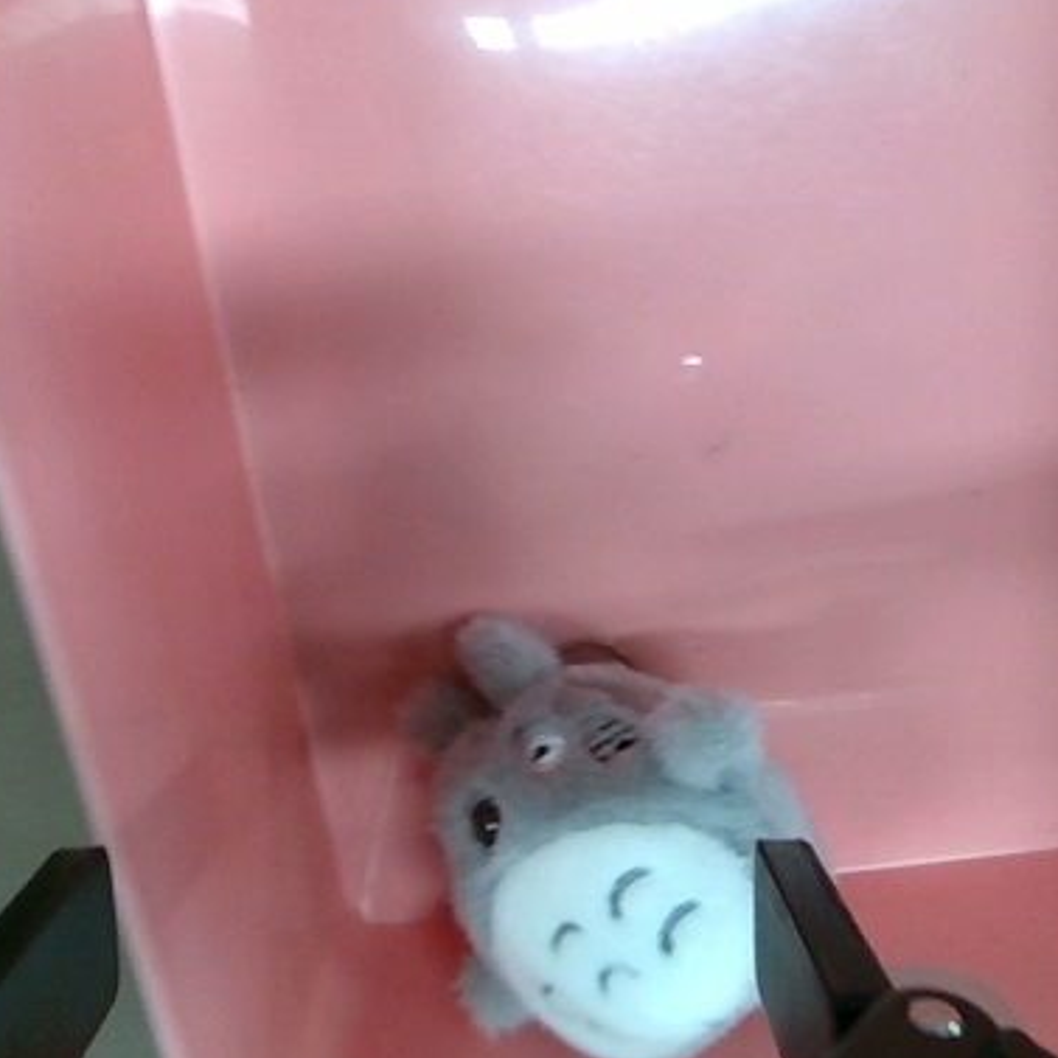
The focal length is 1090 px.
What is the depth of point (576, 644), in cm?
28.3
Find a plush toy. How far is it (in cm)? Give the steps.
Location: (607, 792)
Endpoints: (530, 1019), (644, 675)
Apparent size = sqrt((644 - 530)**2 + (1019 - 675)**2) = 362 px
True size ~ 8.3 cm
Depth = focal length * true size / apparent size = 1090 * 8.3 / 362 = 25.0 cm
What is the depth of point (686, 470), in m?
0.266
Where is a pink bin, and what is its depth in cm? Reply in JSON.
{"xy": [795, 239], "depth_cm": 24.9}
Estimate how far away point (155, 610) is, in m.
0.215
